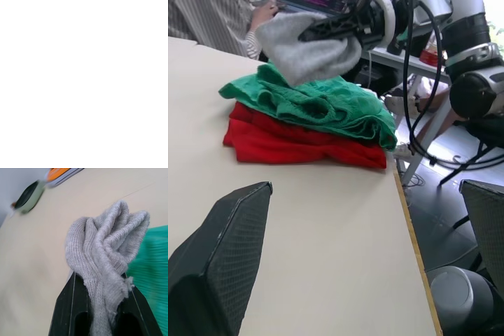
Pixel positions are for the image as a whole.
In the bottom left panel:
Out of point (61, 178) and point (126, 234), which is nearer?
point (126, 234)

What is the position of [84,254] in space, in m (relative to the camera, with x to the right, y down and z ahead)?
(0.000, 0.001, 0.075)

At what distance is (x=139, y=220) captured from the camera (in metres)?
0.083

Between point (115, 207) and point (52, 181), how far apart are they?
0.652 meters

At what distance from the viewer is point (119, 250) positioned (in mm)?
87

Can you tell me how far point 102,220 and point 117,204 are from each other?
1.4 centimetres

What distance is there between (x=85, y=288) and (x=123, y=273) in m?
0.020

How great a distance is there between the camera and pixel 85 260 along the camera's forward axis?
0.234 ft

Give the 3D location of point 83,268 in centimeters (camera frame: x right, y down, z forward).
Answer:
(0.0, 0.8, 6.8)

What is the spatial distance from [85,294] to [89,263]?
1.6cm

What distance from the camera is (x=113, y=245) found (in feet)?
0.246

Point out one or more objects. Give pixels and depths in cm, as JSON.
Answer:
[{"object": "socks", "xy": [106, 262], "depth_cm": 6.5}]

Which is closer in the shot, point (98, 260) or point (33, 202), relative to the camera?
point (98, 260)

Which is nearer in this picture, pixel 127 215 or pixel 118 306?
pixel 118 306

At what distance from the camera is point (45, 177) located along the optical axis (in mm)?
674

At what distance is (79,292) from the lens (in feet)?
0.203

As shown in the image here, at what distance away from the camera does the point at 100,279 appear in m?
0.065

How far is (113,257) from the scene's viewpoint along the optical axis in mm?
67
